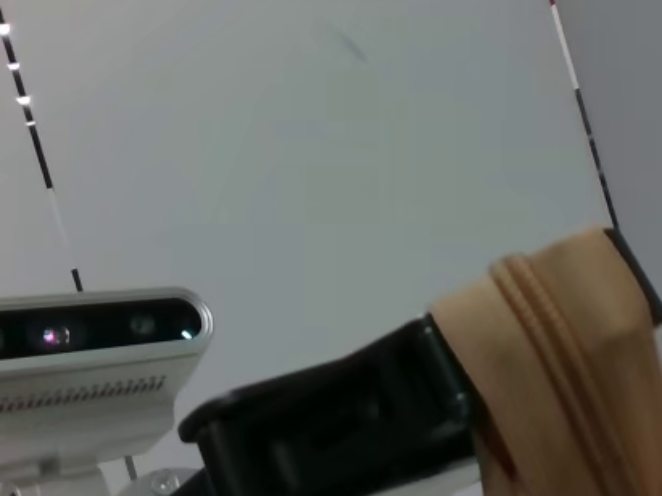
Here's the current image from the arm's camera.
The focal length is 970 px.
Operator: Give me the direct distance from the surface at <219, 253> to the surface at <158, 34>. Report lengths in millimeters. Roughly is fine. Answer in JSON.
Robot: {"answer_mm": 173}
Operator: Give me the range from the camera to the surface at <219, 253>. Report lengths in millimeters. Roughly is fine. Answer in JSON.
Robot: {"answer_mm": 749}
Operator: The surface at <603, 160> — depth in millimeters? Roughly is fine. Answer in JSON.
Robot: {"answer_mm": 828}
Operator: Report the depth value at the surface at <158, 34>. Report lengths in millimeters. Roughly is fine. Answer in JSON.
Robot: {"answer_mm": 745}
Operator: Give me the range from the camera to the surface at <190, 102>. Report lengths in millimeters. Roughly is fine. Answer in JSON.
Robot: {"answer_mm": 748}
